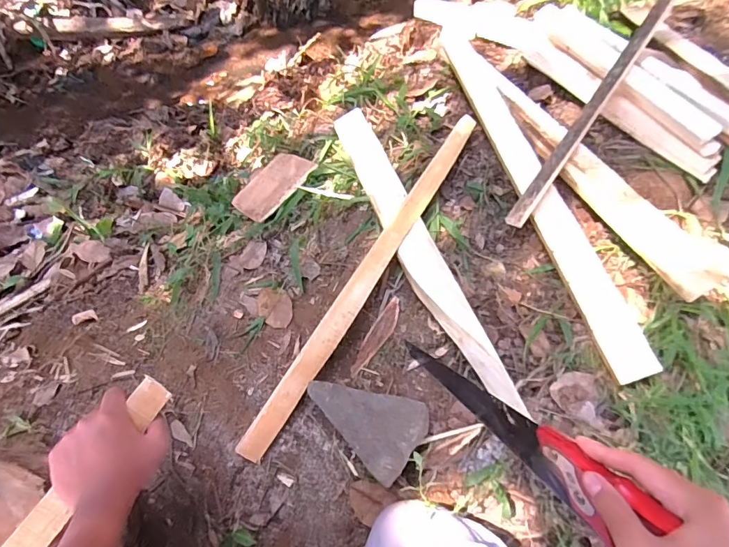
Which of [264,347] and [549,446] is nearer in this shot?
[549,446]

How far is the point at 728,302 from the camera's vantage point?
749 mm

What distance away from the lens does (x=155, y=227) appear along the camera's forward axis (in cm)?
112.7

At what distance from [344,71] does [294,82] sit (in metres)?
0.29

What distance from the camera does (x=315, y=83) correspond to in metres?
1.38

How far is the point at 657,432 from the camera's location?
682 millimetres

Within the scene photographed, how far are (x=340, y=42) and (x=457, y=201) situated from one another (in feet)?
5.57

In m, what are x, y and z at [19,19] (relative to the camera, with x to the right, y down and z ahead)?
(-1.501, -1.103, 1.819)

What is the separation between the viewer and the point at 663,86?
0.80 meters

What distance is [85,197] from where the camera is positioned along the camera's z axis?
125.9 centimetres

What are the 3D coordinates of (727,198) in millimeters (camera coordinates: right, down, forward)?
(605, -126, 805)

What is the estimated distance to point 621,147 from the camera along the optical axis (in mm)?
832

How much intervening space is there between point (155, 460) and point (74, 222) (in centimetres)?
93.7

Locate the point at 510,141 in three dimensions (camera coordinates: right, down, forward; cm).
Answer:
(26.4, -24.2, 84.7)

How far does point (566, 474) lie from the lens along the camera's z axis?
0.42 meters

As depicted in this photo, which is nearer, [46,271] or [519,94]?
[519,94]

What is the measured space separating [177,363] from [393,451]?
15.59 inches

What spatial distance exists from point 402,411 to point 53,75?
2.17 metres

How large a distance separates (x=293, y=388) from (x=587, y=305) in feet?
1.56

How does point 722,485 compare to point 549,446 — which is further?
point 722,485

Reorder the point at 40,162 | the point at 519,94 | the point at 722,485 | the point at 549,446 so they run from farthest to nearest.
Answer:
the point at 40,162, the point at 519,94, the point at 722,485, the point at 549,446

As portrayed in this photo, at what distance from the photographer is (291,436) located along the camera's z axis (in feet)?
2.26

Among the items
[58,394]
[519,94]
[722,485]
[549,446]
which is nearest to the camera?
[549,446]
